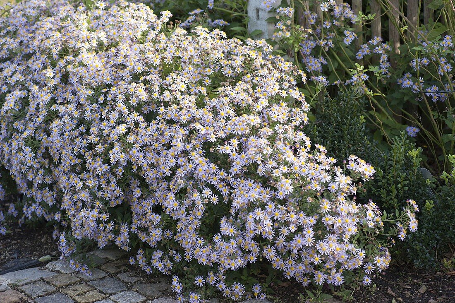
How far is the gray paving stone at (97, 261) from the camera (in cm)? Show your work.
Edges: (89, 258), (107, 262)
Actual span ≈ 12.3 cm
Apparent span = sqrt((107 - 89)^2 + (262 - 258)^2) = 18 px
Focal length ≈ 470 px
Depth = focal length * actual span / apparent span = 470 * 12.3 / 18 = 321.2 cm
